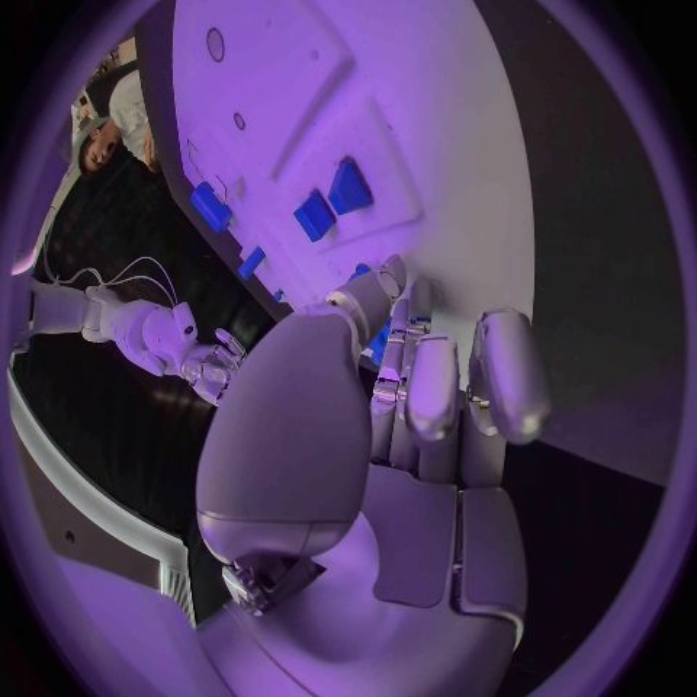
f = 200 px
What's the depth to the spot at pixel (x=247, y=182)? Approximately 6.2 in
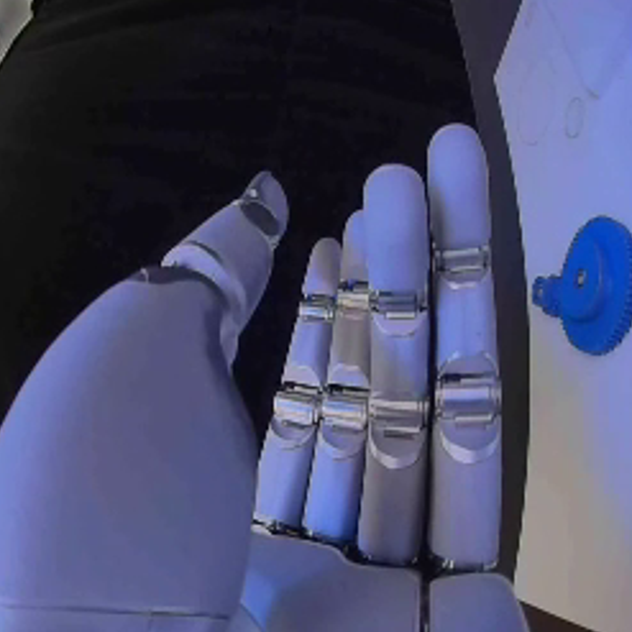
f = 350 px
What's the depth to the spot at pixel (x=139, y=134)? Approximately 28.6 in
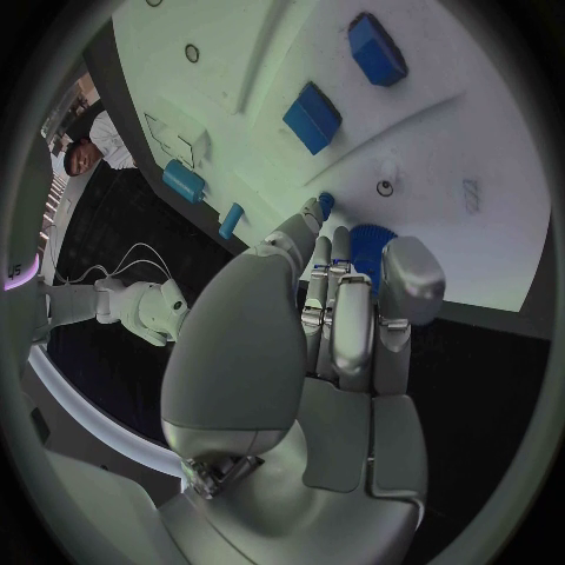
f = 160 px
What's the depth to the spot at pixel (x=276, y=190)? Approximately 5.9 in
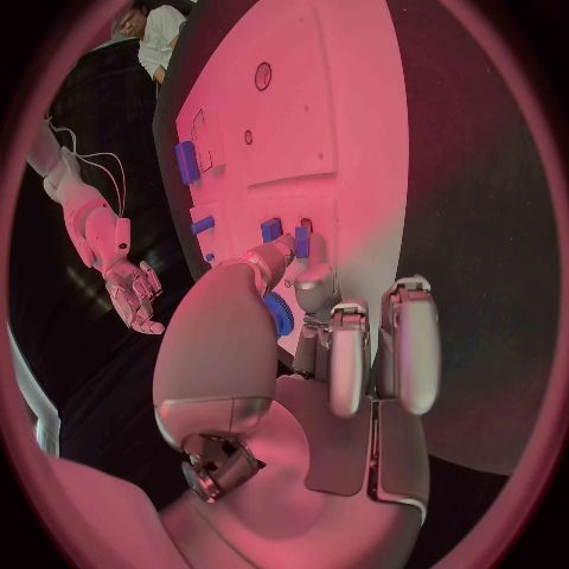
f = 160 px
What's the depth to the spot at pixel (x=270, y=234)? Approximately 6.0 in
